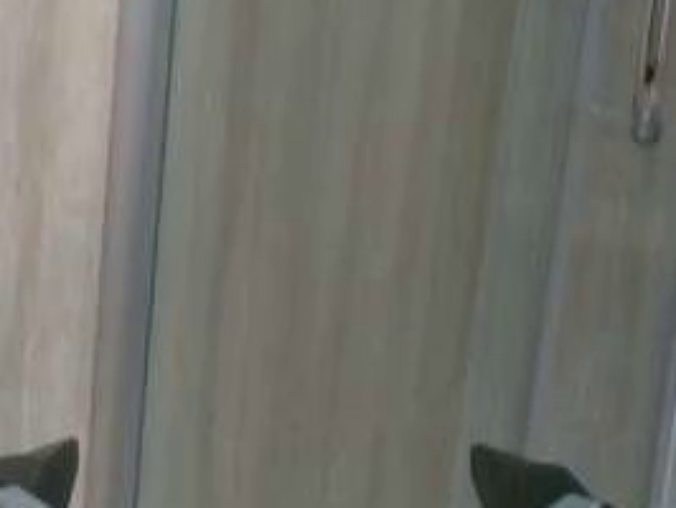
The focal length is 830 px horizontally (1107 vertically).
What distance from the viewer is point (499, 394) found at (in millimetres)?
558

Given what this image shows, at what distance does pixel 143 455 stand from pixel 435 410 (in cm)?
27.2

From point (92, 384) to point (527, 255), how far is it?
0.375 m

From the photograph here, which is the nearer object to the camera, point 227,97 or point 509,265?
point 509,265

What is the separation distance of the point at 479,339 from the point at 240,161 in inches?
8.31

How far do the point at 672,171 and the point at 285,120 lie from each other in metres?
0.261

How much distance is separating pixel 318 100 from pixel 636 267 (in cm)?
22.7

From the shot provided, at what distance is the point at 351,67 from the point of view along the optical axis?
1.950 ft

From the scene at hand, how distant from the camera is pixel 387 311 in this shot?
0.593m

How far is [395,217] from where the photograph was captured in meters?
0.585

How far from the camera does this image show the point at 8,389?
63.9 cm

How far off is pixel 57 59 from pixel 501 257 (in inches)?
13.84

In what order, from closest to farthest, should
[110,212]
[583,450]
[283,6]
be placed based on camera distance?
1. [583,450]
2. [283,6]
3. [110,212]

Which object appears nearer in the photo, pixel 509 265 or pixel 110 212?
pixel 509 265

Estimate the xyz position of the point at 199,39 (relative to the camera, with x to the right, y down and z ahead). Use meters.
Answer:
(-0.113, -0.132, 0.666)

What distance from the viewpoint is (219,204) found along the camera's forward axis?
66.1cm

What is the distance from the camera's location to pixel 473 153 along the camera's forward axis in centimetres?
55.6

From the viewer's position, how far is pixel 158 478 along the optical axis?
27.97 inches

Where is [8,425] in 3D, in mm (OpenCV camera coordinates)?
(-262, 103, 643)

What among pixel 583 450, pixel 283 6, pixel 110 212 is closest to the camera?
pixel 583 450

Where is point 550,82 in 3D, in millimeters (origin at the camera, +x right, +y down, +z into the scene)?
(130, -80, 529)

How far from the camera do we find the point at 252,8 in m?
0.635
